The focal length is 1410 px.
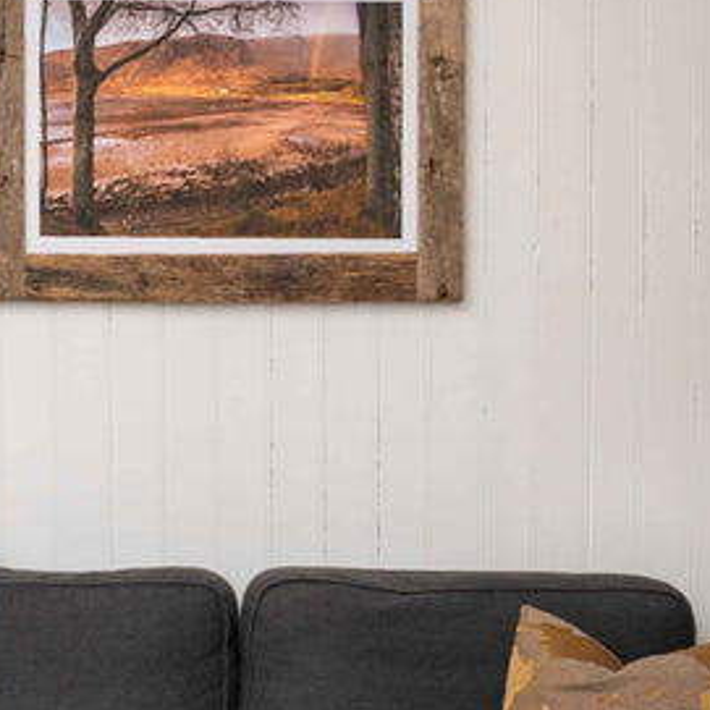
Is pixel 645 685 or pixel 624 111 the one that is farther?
pixel 624 111

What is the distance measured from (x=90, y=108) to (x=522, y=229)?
83 centimetres

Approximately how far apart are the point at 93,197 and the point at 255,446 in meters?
0.55

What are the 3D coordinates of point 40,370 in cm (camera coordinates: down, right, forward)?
(3, -58, 259)

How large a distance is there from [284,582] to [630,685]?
58cm

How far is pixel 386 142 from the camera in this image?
263 cm

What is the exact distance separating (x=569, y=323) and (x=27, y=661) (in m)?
1.17

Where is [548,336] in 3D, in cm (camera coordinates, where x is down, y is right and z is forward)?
(-3, 36, 270)

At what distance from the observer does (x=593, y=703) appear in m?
2.20

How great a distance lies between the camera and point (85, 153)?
256 centimetres

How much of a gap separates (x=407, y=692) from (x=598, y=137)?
3.60 ft

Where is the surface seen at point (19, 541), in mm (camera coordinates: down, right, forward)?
(347, -625, 2583)

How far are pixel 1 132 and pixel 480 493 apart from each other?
1112 millimetres

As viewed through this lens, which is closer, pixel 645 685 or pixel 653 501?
pixel 645 685

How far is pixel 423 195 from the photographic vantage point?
2.63 metres

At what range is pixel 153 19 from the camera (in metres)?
2.57

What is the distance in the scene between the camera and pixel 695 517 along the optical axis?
108 inches

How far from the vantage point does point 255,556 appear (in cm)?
263

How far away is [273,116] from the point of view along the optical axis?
2596 mm

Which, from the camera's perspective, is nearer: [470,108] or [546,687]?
[546,687]

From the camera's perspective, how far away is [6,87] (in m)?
2.54
